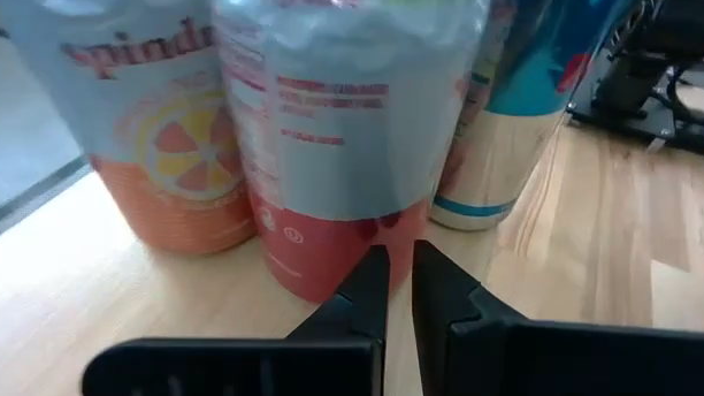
Q1. Determine whether the teal-and-silver can located at column 525, row 103 is positioned farther from the camera than the point at column 31, row 185. (Y/N)
A1. N.

Q2. Depth to the point at column 606, row 297, please.
A2. Looks like 317 mm.

Q3. Depth difference? the point at column 639, row 50 vs. the point at column 175, row 65.
A3. About 319 mm further away.

Q4. The teal-and-silver can located at column 525, row 103 from the point at column 606, row 297, distance?
A4. Roughly 281 mm.

Q5. How far into the scene is the point at column 640, row 322, counting from the camera?
A5. About 302 mm from the camera.

Q6. Where along the depth axis is the point at column 268, row 70, counting from the camera?
A6. It's roughly 71 mm from the lens.

Q7. Estimate how far from the lens the point at column 429, row 351 is.
A7. I'd say 75 mm.

